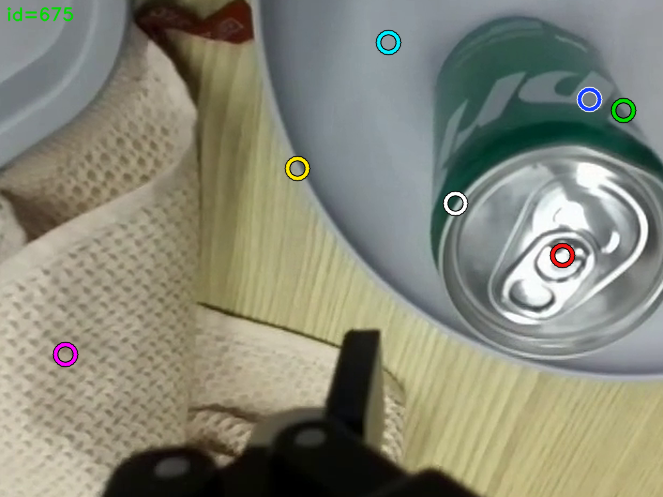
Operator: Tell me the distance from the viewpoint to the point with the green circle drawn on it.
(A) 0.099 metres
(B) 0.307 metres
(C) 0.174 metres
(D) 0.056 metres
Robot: C
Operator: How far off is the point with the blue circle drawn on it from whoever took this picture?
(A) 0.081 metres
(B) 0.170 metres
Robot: B
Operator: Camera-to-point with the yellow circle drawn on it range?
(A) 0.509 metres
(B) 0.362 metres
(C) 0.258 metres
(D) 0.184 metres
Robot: C
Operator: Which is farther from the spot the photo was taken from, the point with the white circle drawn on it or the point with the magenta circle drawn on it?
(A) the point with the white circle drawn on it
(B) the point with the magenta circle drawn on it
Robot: B
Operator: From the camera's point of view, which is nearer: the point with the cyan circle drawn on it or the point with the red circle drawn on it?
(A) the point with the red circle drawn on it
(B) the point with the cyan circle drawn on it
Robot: A
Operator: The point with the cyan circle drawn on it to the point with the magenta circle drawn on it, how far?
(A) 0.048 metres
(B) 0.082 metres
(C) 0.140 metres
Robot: C
